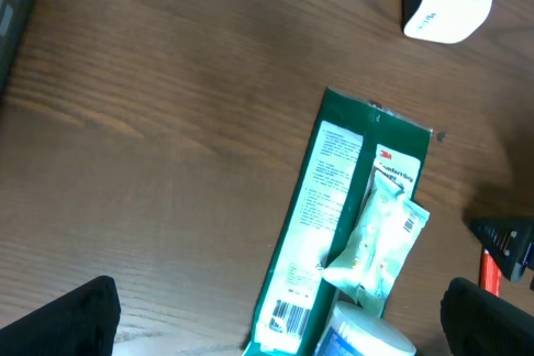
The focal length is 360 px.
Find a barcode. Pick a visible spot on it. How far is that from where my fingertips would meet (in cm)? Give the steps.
Where the fingertips would meet: at (273, 297), depth ≈ 9.5 cm
Barcode: at (290, 314), depth ≈ 36.0 cm
Forward = object depth − fingertip depth = 36.0 − 9.5 = 26.5 cm
Right of the fingertips ≈ 1.5 cm
Down from the fingertips ≈ 11.1 cm
Distance = √(forward² + right² + down²) = √(26.5² + 1.5² + 11.1²) = 28.8 cm
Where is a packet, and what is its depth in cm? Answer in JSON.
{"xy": [364, 270], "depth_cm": 35.2}
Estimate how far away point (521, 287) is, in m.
0.441
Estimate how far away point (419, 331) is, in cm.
40.2
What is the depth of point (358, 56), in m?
0.434
